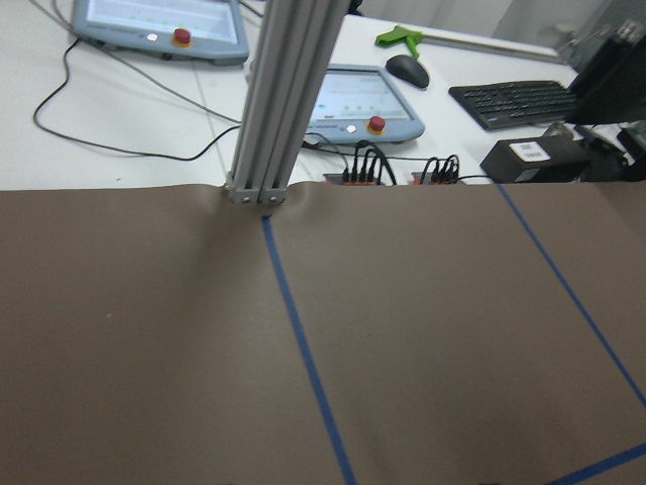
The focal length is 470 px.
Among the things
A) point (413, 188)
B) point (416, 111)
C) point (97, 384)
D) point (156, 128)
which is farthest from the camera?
point (416, 111)

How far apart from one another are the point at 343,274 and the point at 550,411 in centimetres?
26.9

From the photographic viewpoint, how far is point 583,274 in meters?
0.669

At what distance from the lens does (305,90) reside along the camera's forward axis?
0.442 meters

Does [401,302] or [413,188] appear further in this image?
[413,188]

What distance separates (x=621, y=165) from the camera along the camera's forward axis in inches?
41.33

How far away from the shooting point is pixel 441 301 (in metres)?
0.554

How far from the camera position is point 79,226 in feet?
1.520

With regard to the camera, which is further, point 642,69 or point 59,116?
point 642,69

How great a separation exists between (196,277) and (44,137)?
36.5 centimetres

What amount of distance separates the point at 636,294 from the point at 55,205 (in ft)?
2.499

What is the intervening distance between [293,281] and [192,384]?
0.151 m

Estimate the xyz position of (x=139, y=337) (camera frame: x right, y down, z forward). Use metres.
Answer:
(-0.163, 0.083, 0.417)

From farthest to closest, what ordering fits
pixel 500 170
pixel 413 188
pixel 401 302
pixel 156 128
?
pixel 500 170 → pixel 156 128 → pixel 413 188 → pixel 401 302

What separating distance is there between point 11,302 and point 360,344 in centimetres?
32.1

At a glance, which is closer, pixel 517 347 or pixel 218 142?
pixel 517 347

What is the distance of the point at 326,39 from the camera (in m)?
0.405

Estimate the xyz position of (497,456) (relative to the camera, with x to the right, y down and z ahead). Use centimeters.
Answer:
(17.0, 20.6, 45.6)

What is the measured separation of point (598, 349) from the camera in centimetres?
58.8

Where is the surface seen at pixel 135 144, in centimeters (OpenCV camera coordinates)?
(-27.9, -14.8, 69.7)

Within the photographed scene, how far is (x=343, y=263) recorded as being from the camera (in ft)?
1.776

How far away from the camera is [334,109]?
0.858m

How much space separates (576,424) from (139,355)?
45.8 centimetres
